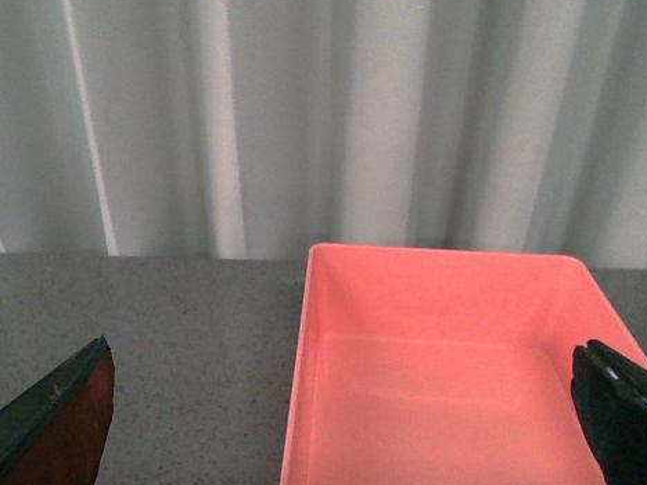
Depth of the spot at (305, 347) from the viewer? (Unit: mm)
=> I'd estimate 410 millimeters.
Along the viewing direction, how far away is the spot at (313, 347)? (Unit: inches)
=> Looks like 19.4 inches.
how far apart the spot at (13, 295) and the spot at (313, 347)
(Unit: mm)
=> Close to 357 millimeters.
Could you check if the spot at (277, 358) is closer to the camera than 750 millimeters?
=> yep
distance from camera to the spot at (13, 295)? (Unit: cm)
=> I'd say 59.7 centimeters.
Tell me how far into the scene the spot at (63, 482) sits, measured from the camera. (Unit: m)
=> Looks like 0.081 meters.
